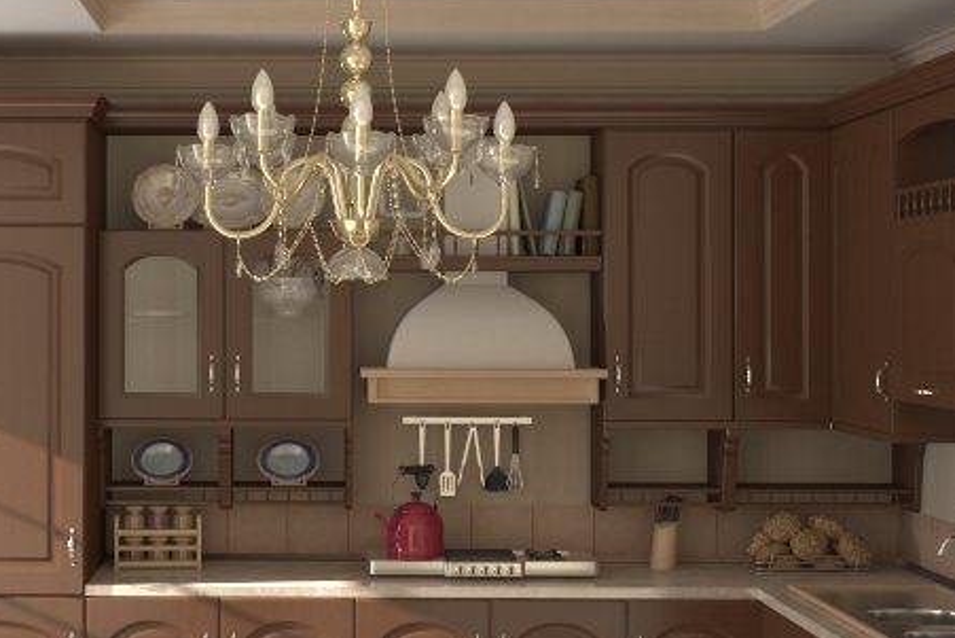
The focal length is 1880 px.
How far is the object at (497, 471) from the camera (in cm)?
619.0
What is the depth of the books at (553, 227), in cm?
609.8
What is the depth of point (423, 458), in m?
6.173
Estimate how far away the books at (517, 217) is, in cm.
610.0
